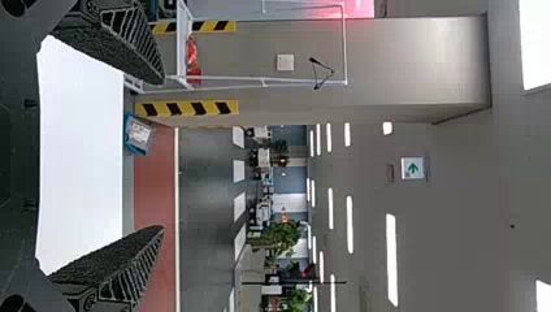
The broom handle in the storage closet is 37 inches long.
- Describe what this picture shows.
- A sideways view of a large indoor space with gripper fingers near a white surface, a wide pillar with striped tape, plants in the background and long ceiling lights.
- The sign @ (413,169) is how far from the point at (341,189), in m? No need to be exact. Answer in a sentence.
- Going straight from the point at (341,189) to the sign @ (413,169) covers 4.4 m.
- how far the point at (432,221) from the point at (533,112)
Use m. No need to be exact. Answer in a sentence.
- The vector from the point at (432,221) to the point at (533,112) has a length of 1.6 m.
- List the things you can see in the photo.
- Dark ridged gripper fingers, a white surface, a small blue bin, a metal rack, a hanger, yellow and black striped tape, a green arrow sign, plants and ceiling lights.
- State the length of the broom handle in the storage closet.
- 37 inches
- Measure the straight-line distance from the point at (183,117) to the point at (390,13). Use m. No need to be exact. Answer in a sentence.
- The real-world distance between the point at (183,117) and the point at (390,13) is approximately 3.3 m.
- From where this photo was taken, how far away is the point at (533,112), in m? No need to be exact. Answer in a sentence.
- The point at (533,112) has a depth from the camera of 1.7 m.
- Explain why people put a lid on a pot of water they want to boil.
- A lid traps heat and steam, so the water boils sooner.
